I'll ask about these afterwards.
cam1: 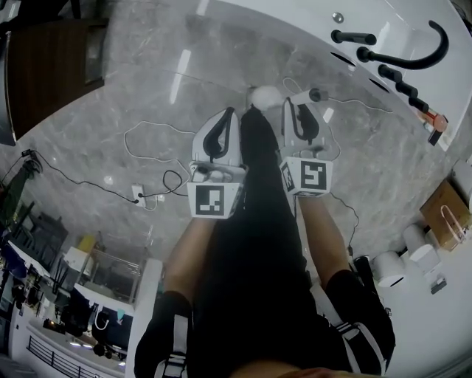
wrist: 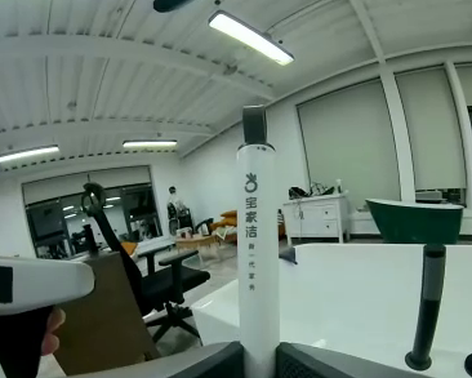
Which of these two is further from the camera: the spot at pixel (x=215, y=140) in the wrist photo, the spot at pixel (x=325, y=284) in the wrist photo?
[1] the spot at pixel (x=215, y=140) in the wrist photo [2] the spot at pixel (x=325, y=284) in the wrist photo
1
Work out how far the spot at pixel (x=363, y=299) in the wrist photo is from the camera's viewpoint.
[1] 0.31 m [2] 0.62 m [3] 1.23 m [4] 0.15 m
2
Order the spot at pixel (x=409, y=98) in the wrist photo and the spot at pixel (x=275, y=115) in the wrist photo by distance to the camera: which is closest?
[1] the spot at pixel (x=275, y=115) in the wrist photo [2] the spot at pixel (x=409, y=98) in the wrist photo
2
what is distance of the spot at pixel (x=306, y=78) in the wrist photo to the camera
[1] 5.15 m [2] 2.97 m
2
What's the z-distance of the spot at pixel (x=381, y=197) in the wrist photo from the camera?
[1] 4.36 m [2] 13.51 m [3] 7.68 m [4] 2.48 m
4
